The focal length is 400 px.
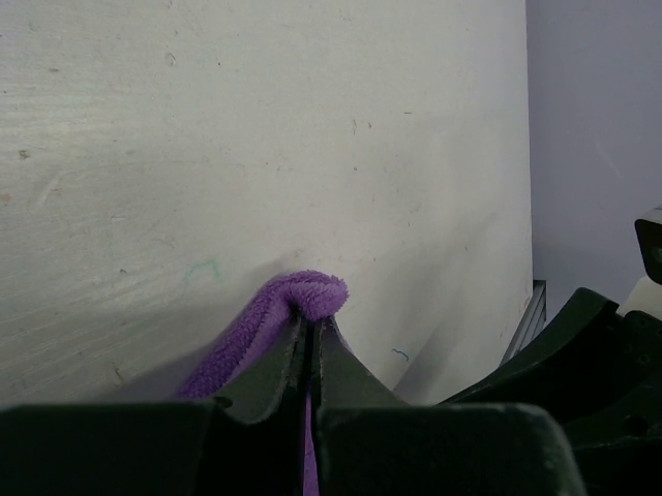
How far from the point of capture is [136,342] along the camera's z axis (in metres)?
0.108

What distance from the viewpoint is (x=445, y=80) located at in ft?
0.950

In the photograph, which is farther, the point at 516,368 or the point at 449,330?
the point at 449,330

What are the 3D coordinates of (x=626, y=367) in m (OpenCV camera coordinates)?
(0.141, 0.057, 0.195)

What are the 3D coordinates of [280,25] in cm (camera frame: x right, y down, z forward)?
(-2.1, -8.5, 15.0)

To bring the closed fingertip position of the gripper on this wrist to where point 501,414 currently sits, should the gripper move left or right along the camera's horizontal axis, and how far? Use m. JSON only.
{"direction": "right", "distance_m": 0.022}

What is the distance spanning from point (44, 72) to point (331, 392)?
0.094 metres

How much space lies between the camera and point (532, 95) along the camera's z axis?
0.586m

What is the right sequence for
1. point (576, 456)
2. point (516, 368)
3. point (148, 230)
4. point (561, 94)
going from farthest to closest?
point (561, 94)
point (516, 368)
point (576, 456)
point (148, 230)

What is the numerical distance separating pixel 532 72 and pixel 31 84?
0.639 meters

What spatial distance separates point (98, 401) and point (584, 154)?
0.657m

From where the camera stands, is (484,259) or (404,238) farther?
(484,259)

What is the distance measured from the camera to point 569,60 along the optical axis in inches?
21.63

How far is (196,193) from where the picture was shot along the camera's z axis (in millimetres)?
122

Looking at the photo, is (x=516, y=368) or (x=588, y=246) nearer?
(x=516, y=368)

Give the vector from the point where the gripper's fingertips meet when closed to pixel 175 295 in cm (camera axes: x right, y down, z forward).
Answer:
(-3.9, -1.2, -3.1)

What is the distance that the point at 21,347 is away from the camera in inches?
3.43

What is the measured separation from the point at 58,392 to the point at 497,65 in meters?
0.446

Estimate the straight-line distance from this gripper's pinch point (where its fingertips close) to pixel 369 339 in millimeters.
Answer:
71

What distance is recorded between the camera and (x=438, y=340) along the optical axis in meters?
0.293

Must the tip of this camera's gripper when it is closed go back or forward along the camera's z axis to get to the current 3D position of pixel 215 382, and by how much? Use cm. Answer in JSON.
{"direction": "back", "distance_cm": 2.6}

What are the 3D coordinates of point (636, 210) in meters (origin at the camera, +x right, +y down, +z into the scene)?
(0.423, -0.058, 0.564)

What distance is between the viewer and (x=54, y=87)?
3.57 inches

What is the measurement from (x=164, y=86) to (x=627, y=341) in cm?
23.0

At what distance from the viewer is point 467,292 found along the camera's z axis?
1.135 ft

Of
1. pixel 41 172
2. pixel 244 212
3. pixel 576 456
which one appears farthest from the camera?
pixel 576 456

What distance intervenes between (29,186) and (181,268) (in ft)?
0.140
